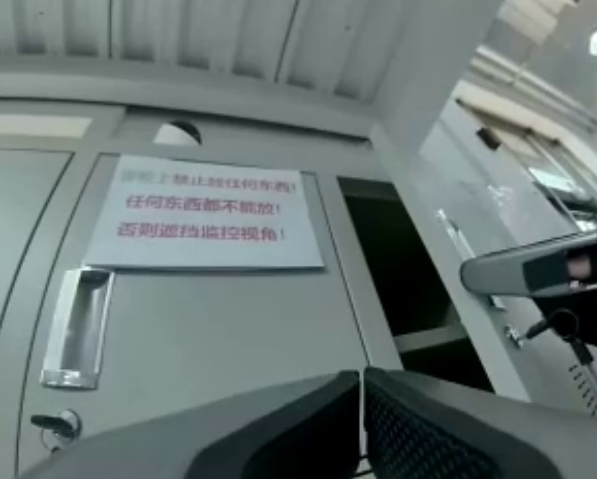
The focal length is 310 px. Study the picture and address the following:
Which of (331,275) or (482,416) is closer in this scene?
(482,416)

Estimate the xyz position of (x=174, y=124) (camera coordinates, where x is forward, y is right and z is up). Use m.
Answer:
(0.430, -0.183, 0.162)

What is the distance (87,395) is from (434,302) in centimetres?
32.2

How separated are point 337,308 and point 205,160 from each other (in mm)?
231

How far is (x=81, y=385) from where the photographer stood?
0.622 feet

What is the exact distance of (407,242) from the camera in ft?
1.246

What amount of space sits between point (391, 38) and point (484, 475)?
1546 millimetres

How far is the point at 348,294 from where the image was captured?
0.965 ft

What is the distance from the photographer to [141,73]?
1105 millimetres

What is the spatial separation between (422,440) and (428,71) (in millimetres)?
1375

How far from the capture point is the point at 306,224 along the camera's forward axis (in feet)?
1.104

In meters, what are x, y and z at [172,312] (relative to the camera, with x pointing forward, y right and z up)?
(0.242, -0.099, -0.058)

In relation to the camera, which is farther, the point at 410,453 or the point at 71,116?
the point at 71,116

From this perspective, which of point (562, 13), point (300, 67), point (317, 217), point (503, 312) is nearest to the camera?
point (503, 312)

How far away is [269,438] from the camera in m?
0.068

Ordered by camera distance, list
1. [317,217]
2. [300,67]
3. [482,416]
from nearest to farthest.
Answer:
[482,416]
[317,217]
[300,67]

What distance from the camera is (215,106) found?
1.193 m

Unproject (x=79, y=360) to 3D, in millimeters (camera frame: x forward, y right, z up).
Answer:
(199, -156, -86)

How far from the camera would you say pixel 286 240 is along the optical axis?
0.314 m

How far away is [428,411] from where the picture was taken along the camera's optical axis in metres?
0.075

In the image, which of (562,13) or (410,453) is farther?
(562,13)

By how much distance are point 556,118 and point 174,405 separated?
19.495 ft

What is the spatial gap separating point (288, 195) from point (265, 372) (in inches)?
7.85
